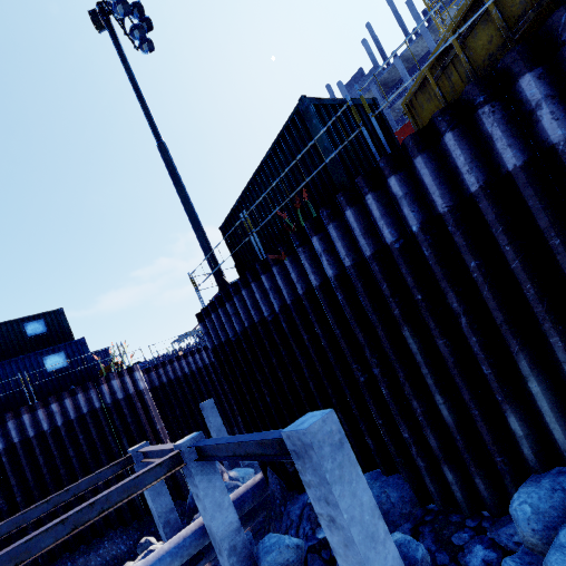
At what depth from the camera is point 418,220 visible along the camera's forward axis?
5.51m

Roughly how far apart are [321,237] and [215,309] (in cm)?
498

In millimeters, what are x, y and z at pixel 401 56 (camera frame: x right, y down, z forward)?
(14549, -27578, 44354)

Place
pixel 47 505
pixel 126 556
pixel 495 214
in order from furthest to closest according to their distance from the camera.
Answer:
pixel 126 556
pixel 47 505
pixel 495 214

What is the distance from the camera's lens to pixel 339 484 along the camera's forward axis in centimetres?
471

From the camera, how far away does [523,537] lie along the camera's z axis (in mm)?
4482

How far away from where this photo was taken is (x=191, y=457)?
8.48 meters

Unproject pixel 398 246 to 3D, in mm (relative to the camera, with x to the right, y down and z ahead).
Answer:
(1911, -590, 5852)

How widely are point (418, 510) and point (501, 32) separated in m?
8.28

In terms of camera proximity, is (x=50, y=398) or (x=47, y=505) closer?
(x=47, y=505)

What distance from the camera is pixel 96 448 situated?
51.1 ft

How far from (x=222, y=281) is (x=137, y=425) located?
32.6 ft

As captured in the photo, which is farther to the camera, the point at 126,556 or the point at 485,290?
the point at 126,556

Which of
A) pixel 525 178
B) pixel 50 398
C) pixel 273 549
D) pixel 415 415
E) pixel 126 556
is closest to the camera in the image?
pixel 525 178

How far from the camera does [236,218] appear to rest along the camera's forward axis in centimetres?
1169

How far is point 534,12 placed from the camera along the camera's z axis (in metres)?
4.87

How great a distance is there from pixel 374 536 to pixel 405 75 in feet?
166

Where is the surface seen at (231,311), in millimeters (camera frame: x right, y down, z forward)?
(-1444, 815, 10067)

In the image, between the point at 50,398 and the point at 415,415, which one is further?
the point at 50,398

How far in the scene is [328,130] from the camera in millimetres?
8005

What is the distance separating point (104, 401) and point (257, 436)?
13120mm

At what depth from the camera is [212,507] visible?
8.30 metres

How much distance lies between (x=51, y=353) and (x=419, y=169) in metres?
19.4
